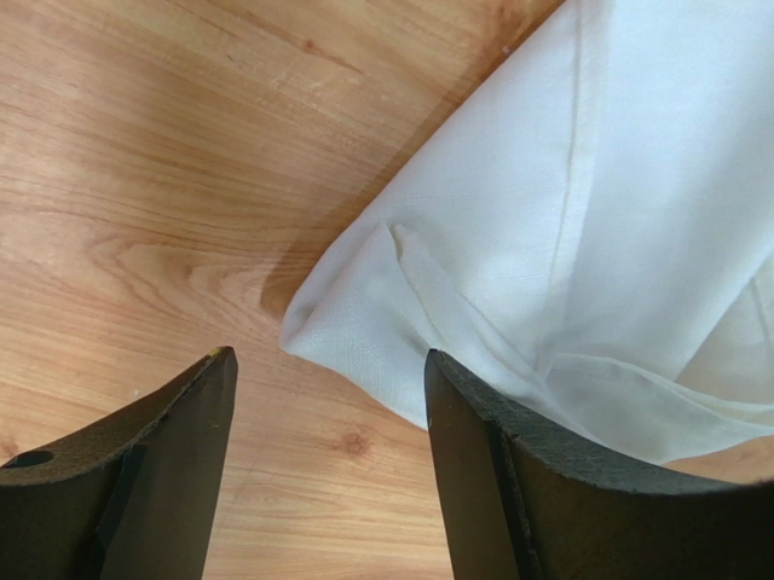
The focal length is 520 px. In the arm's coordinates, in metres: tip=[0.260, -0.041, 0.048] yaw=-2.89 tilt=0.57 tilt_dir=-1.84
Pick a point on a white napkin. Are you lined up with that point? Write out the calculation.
White napkin: at (573, 248)
Where the gripper would land: (297, 306)
Offset right in the image ≈ 0.115 m
Offset up in the image ≈ 0.013 m
Image right, in the arm's axes = (cos(yaw), sin(yaw)) = (cos(-2.89), sin(-2.89)) = (-0.969, -0.249)
Image up, in the arm's axes = (-sin(yaw), cos(yaw)) = (0.249, -0.969)
Move = offset right * image right + offset up * image up = 0.115 * (-0.969, -0.249) + 0.013 * (0.249, -0.969) = (-0.108, -0.041) m
Goal = tip + move = (0.260, -0.041) + (-0.108, -0.041) = (0.152, -0.082) m
Length of the move = sqrt((-0.108)^2 + (-0.041)^2) = 0.116 m
Lined up (within 0.02 m)? 0.116 >= 0.02, so no
